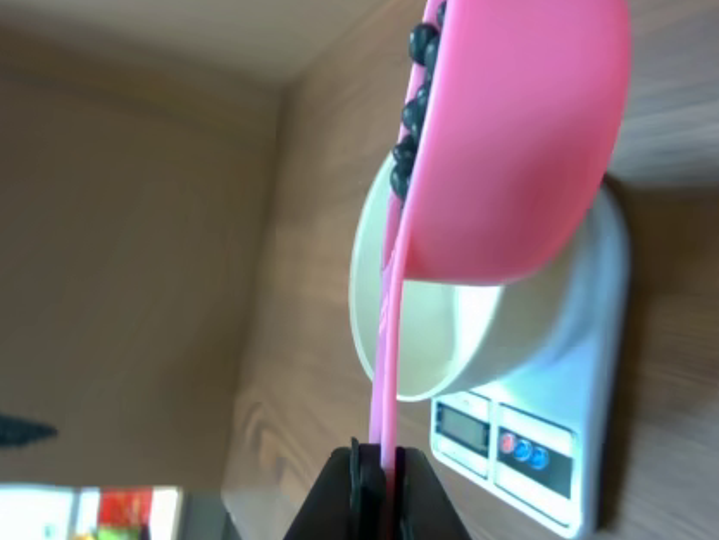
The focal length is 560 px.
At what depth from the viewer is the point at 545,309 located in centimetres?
28.4

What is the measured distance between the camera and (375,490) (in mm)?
81

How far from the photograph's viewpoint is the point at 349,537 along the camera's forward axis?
0.212 feet

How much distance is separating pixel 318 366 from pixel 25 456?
584 mm

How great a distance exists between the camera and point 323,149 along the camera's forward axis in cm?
82.4

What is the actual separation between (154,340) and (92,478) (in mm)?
260

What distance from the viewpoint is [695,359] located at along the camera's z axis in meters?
0.27

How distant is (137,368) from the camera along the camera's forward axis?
1.00 m

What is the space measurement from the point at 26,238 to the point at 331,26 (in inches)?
23.70

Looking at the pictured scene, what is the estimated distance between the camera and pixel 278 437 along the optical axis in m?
0.81

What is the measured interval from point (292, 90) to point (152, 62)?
248mm

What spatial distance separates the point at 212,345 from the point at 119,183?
0.33 metres

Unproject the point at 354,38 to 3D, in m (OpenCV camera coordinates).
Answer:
(-0.006, -0.321, 0.776)

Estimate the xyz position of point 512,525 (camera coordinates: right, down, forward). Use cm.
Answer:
(10.1, 16.8, 36.3)

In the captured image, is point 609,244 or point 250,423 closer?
point 609,244

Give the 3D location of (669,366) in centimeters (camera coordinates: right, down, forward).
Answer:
(15.9, 4.9, 27.8)

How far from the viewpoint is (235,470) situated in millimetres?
1005

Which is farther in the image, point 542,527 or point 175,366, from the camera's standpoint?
point 175,366

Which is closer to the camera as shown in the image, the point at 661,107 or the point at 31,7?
the point at 661,107

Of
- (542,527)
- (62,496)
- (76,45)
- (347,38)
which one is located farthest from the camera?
(62,496)

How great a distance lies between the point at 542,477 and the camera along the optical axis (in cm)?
32.1

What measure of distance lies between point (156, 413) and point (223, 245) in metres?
0.33

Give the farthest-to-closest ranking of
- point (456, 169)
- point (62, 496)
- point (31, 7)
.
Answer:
point (62, 496) → point (31, 7) → point (456, 169)
